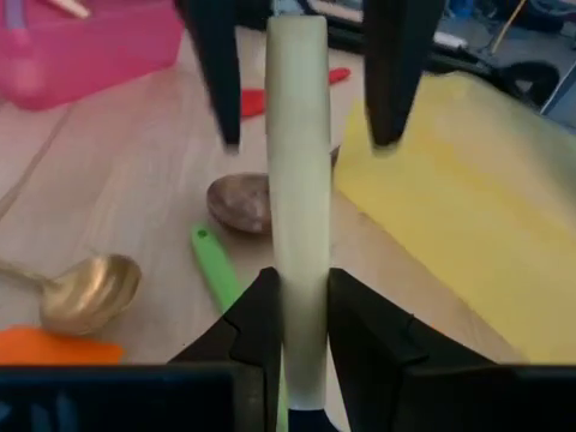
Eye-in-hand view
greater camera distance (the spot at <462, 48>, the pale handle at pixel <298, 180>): spot at <462, 48>
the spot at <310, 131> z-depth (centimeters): 10.5
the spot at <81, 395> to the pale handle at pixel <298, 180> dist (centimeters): 7.8
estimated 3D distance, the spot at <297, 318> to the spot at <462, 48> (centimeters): 63.3
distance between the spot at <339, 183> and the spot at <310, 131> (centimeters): 21.8
